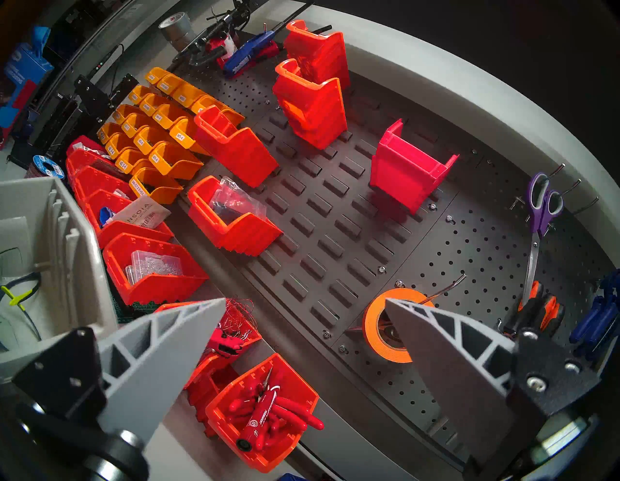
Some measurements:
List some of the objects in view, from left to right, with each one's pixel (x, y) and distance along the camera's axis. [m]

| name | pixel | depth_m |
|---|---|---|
| red plastic bin | [89, 180] | 0.438 |
| red plastic bin | [100, 198] | 0.400 |
| yellow plastic bin | [104, 133] | 0.587 |
| yellow plastic bin | [119, 115] | 0.592 |
| yellow plastic bin | [147, 137] | 0.561 |
| yellow plastic bin | [151, 102] | 0.586 |
| yellow plastic bin | [154, 75] | 0.595 |
| red plastic bin | [158, 289] | 0.359 |
| yellow plastic bin | [164, 190] | 0.502 |
| yellow plastic bin | [166, 116] | 0.561 |
| yellow plastic bin | [169, 82] | 0.570 |
| yellow plastic bin | [171, 159] | 0.545 |
| yellow plastic bin | [183, 131] | 0.528 |
| clear plastic bag | [229, 202] | 0.387 |
| red plastic bin | [242, 152] | 0.398 |
| red plastic bin | [249, 234] | 0.378 |
| red plastic bin | [294, 388] | 0.372 |
| red plastic bin | [315, 112] | 0.383 |
| red plastic bin | [320, 58] | 0.398 |
| red plastic bin | [405, 172] | 0.333 |

